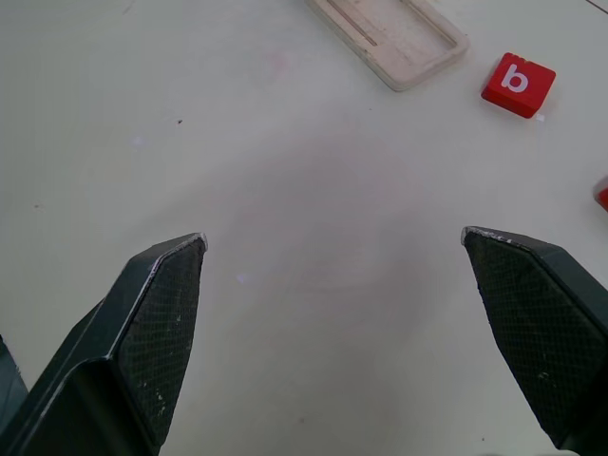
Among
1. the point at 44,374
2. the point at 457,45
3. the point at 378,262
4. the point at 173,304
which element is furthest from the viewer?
the point at 457,45

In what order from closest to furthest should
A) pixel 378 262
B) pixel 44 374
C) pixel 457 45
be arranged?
1. pixel 44 374
2. pixel 378 262
3. pixel 457 45

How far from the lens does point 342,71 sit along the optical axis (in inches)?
8.50

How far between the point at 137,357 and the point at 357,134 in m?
0.163

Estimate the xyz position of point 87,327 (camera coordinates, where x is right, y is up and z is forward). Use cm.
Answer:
(-3.4, -1.6, 6.0)

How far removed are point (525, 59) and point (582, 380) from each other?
0.208 meters

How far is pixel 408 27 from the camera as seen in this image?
0.226 metres

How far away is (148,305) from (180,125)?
0.158 meters

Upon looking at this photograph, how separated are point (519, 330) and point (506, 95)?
0.520 ft

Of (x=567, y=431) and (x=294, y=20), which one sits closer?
(x=567, y=431)

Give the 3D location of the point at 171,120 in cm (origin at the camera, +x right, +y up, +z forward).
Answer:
(-7.0, 5.9, 20.4)

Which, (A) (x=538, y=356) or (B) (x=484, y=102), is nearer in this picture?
(A) (x=538, y=356)

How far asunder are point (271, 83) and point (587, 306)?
7.55 inches

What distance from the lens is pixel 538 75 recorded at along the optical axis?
194mm

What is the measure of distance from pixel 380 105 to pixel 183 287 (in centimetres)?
16.0

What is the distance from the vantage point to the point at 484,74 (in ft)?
0.681

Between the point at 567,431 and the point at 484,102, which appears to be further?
the point at 484,102

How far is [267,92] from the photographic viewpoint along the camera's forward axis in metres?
0.211

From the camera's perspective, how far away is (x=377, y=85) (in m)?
0.210

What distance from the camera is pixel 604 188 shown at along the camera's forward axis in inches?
6.85

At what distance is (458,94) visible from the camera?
8.00 inches

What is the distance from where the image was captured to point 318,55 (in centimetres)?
22.2

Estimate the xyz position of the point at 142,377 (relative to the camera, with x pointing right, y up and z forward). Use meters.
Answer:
(-0.026, -0.025, 0.062)
